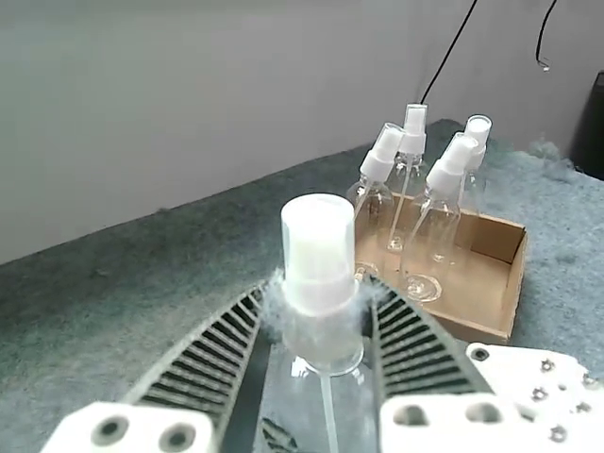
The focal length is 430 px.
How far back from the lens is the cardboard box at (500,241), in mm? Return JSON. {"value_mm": 417}
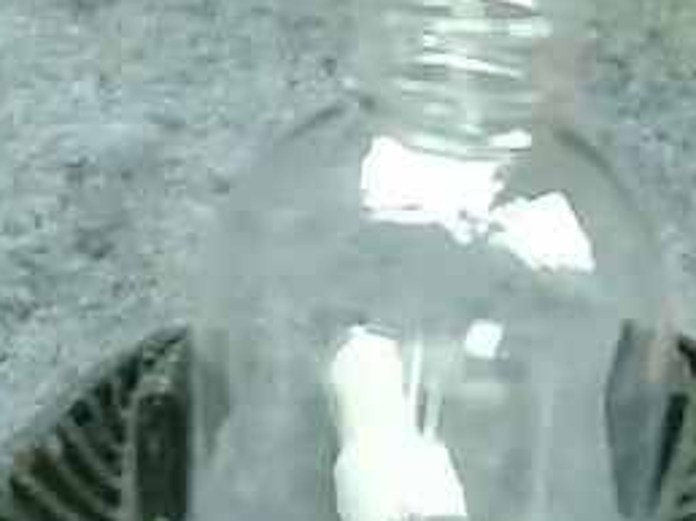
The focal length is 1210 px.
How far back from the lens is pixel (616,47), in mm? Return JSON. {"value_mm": 282}
